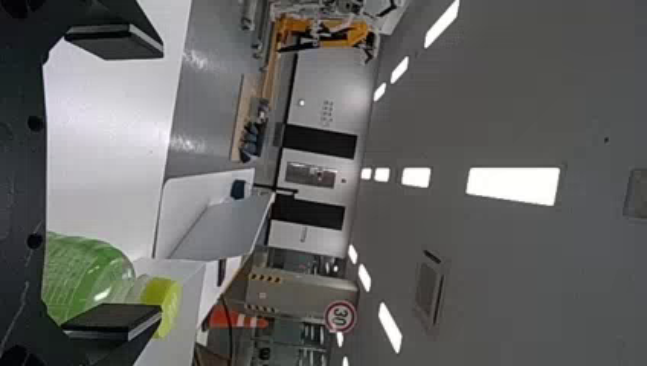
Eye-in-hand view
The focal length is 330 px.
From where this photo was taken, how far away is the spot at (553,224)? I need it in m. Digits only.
2.10

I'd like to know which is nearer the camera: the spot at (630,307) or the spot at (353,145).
spot at (630,307)

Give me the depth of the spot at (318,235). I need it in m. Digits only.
8.15

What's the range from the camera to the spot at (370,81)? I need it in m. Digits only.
8.39

